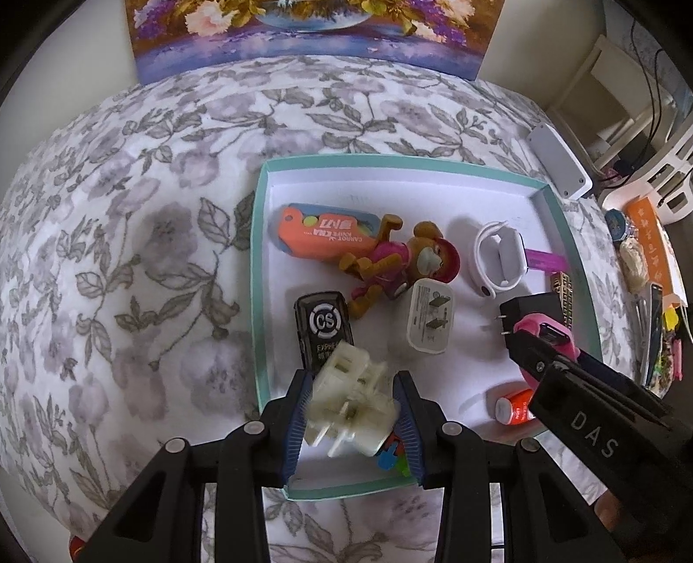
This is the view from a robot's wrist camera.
Input: the teal tray located at column 256, row 269 or the surface at column 271, row 448 nearer to camera
Output: From the camera's viewpoint, the closer of the teal tray located at column 256, row 269 and the surface at column 271, row 448 is the surface at column 271, row 448.
Input: How far apart are the teal tray located at column 256, row 269 and the surface at column 257, row 104 in real space, point to point?
Output: The teal tray located at column 256, row 269 and the surface at column 257, row 104 are 21.6cm apart.
Input: does the surface at column 533, row 325 exceed 20cm in distance from the camera
Reply YES or NO.
Output: NO
Input: By what amount is the surface at column 301, row 265 deeper than the surface at column 406, row 350?
Output: The depth of the surface at column 301, row 265 exceeds that of the surface at column 406, row 350 by 4.0cm.
Input: quick q: the surface at column 207, row 371 farther from cam than the surface at column 477, row 299? Reply YES or NO.
Output: NO
Input: Compute the depth of the surface at column 257, row 104 in camera coordinates.
Output: The distance from the camera to the surface at column 257, row 104 is 24.5cm.
Input: I'm wondering how far the surface at column 477, row 299 is from the surface at column 533, row 325.
Output: The 3D distance between the surface at column 533, row 325 and the surface at column 477, row 299 comes to 6.4cm.
